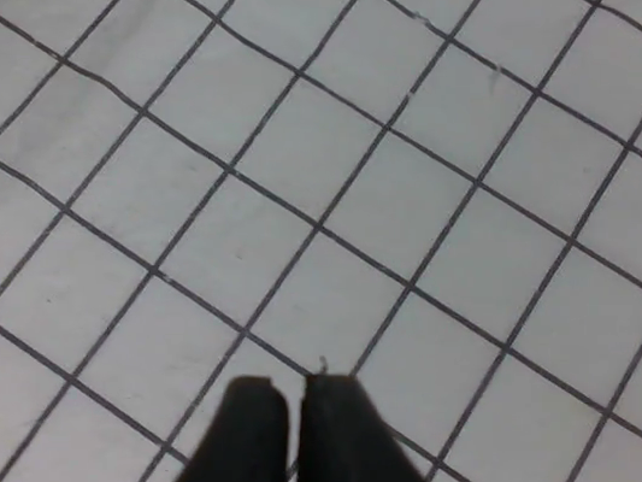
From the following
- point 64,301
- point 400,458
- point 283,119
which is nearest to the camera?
point 400,458

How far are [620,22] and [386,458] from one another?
374mm

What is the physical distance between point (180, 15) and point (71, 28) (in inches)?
1.64

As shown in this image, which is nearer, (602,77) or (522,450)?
(522,450)

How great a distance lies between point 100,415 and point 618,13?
253 millimetres

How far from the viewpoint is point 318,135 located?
405mm

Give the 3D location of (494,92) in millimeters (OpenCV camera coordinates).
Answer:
(67, -57, 420)

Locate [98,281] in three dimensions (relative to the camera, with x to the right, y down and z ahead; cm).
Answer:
(-7.8, 1.4, 37.7)

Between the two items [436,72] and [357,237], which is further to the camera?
[436,72]

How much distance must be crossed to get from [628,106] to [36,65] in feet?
0.74

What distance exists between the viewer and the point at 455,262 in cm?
39.5

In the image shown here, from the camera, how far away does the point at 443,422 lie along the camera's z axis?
0.38 meters

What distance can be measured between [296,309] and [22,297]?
95mm

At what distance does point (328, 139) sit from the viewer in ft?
1.33

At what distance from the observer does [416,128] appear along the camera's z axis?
41.1 centimetres

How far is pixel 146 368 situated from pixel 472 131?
150 mm

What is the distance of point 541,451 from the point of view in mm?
376

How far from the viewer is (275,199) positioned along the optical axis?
394 mm

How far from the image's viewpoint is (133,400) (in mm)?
366

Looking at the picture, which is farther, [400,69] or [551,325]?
[400,69]

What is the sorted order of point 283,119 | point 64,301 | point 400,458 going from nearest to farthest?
1. point 400,458
2. point 64,301
3. point 283,119

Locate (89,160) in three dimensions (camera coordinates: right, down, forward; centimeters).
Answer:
(-8.4, -2.9, 39.1)

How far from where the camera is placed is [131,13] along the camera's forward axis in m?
0.41
